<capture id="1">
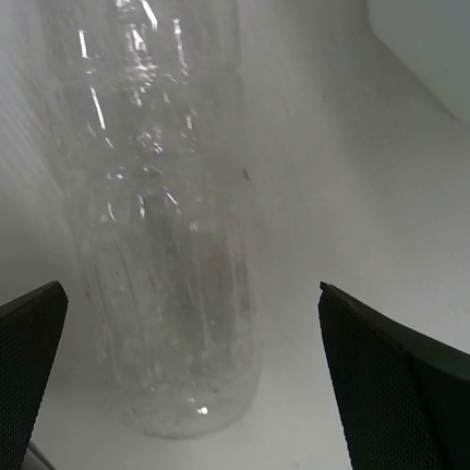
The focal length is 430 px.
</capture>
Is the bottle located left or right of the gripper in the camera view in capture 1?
left
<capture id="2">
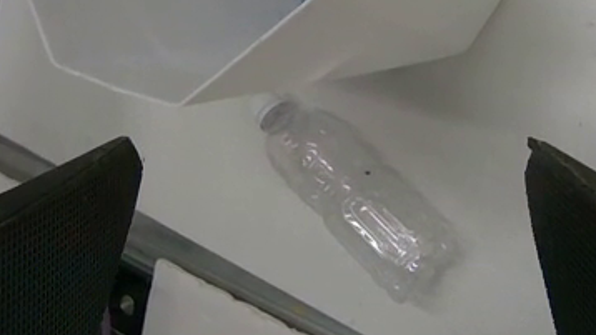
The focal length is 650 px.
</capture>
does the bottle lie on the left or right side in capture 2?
right
